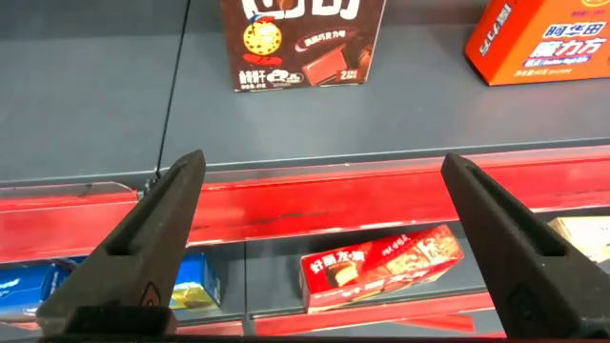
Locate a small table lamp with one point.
I don't see any small table lamp in this image.
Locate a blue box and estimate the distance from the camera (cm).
(191, 280), 42.9cm
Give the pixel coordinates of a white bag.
I can't spot any white bag.
